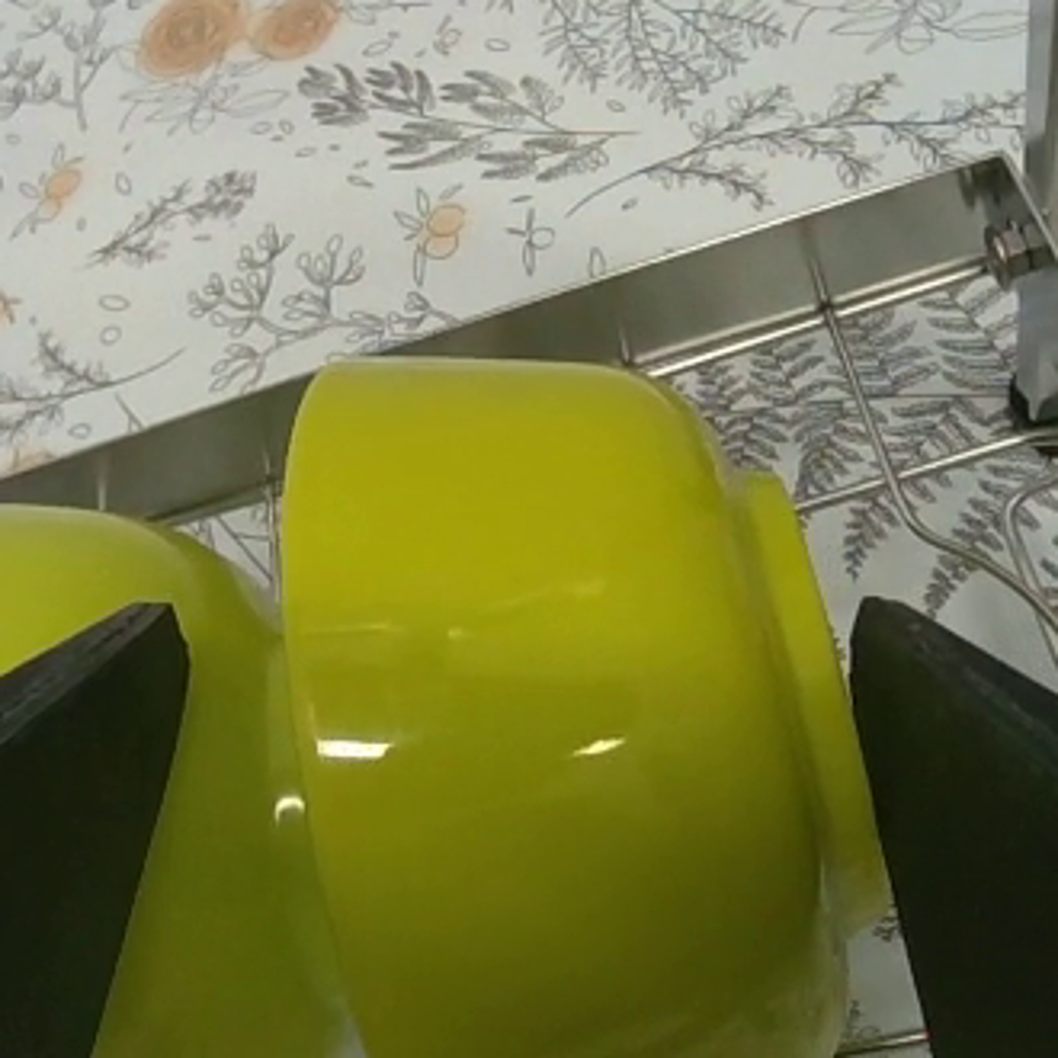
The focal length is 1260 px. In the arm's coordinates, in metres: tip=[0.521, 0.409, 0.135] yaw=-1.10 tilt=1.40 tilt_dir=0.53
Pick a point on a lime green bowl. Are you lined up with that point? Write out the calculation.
Lime green bowl: at (578, 755)
Where the gripper would land, going straight down: (515, 618)
Gap right in the image ≈ 0.014 m
Gap up in the image ≈ -0.024 m
Image right, in the arm's axes = (cos(yaw), sin(yaw)) = (cos(-1.10), sin(-1.10)) = (0.454, -0.891)
Image up, in the arm's axes = (-sin(yaw), cos(yaw)) = (0.891, 0.454)
Move = gap right × image right + gap up × image up = 0.014 × (0.454, -0.891) + (-0.024) × (0.891, 0.454) = (-0.015, -0.023) m
Goal = tip + move = (0.521, 0.409) + (-0.015, -0.023) = (0.506, 0.386) m
Length of the move = √((-0.015)² + (-0.023)²) = 0.027 m
Lined up (within 0.02 m)? 0.027 ≥ 0.02, so no
